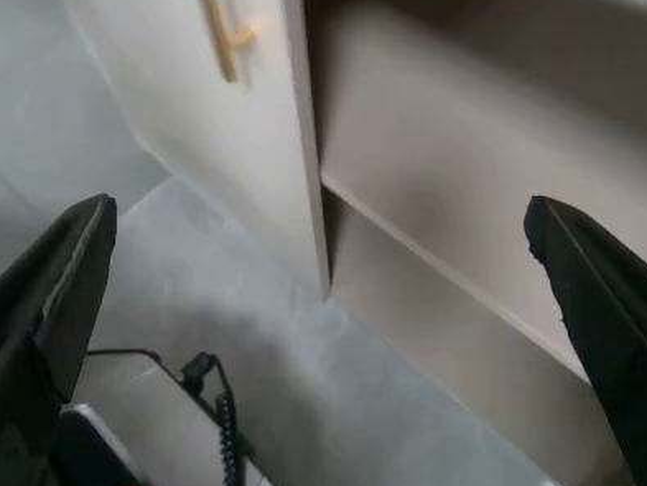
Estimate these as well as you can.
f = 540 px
Comparing how far the surface at (x=18, y=211) and the inner shelf @ (x=484, y=271) are from the camera, the nearer is the inner shelf @ (x=484, y=271).
Comparing the surface at (x=488, y=0) with the surface at (x=7, y=111), the object at greater depth is the surface at (x=7, y=111).
Of the surface at (x=262, y=83) and the surface at (x=176, y=330), the one nearer the lens is the surface at (x=262, y=83).
The distance between the lens and the surface at (x=433, y=46) is 57 centimetres.
The surface at (x=211, y=137) appears at a camera distance of 60 centimetres.
The Euclidean distance from the inner shelf @ (x=484, y=271) to the surface at (x=262, y=83) measures 24 centimetres.
A string stretched from the surface at (x=7, y=111) to the surface at (x=176, y=330) would measure 41 centimetres.
